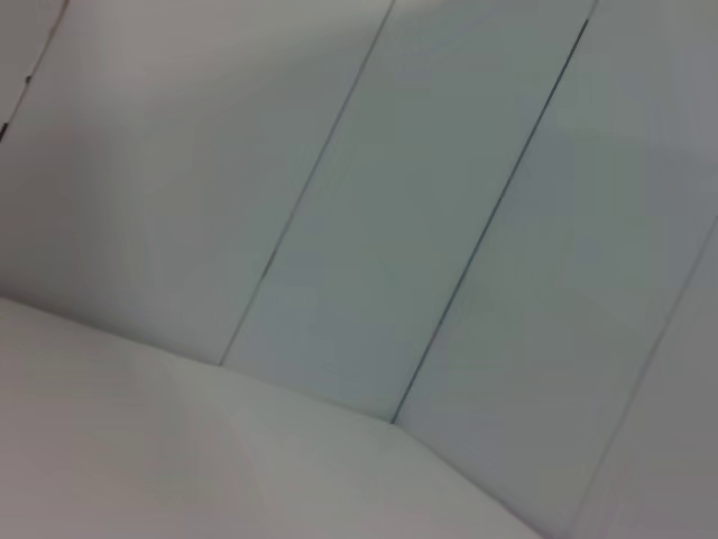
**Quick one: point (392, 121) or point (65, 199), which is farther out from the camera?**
point (392, 121)

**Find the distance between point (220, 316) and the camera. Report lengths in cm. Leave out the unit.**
102.6

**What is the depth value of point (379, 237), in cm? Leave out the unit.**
115.5

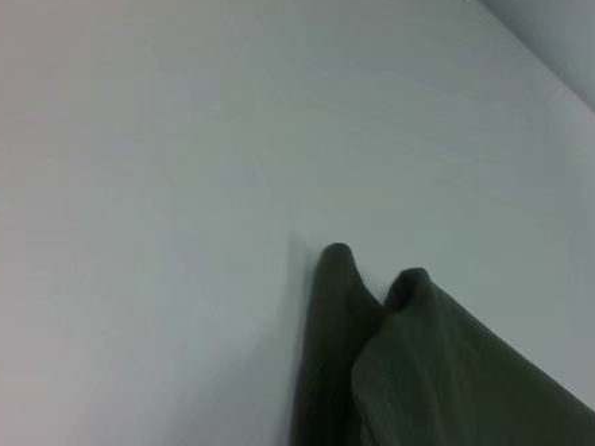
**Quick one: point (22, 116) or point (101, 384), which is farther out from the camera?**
point (22, 116)

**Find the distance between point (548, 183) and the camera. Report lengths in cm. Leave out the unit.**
67.3

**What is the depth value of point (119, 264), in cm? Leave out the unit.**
27.2

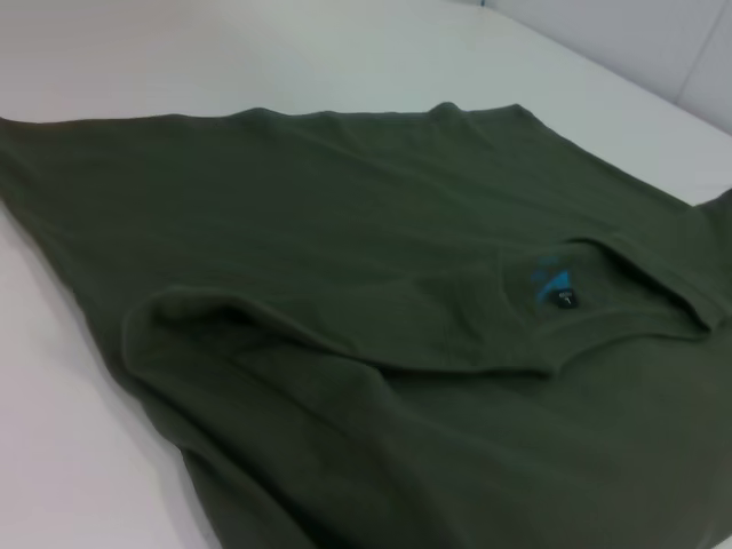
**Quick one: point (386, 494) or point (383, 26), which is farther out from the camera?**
point (383, 26)

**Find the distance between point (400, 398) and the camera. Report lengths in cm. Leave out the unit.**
31.4

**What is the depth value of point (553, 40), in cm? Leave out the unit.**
108.3

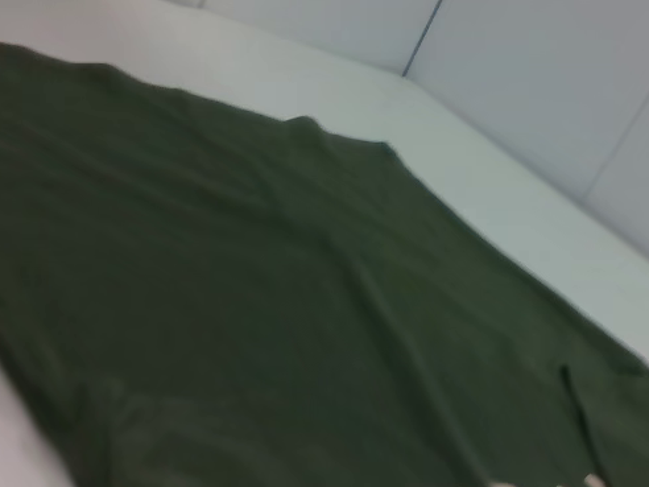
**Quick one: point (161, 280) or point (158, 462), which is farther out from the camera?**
point (161, 280)

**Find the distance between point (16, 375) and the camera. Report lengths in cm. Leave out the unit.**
32.3

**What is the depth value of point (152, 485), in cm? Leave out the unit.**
29.8

